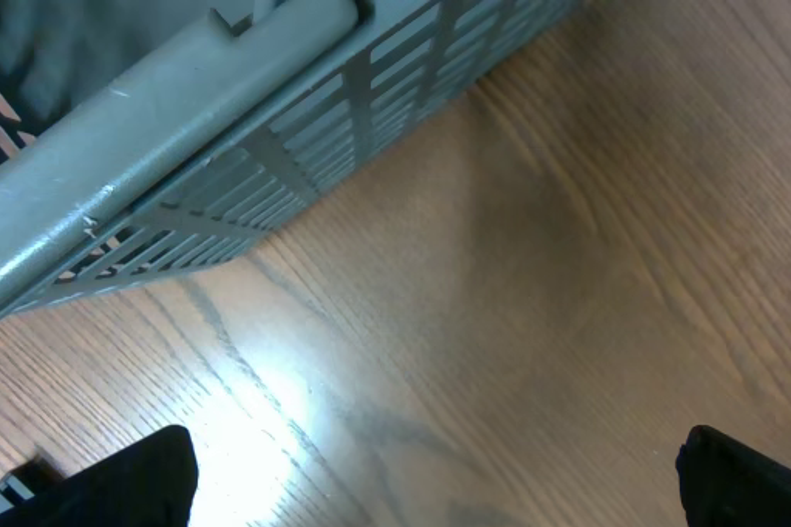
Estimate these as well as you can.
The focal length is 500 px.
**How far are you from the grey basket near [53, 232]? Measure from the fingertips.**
Around 9.1 centimeters to the grey basket near [53, 232].

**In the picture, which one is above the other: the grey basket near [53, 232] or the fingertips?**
In the picture, the grey basket near [53, 232] is above the fingertips.

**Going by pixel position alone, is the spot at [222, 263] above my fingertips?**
Yes.

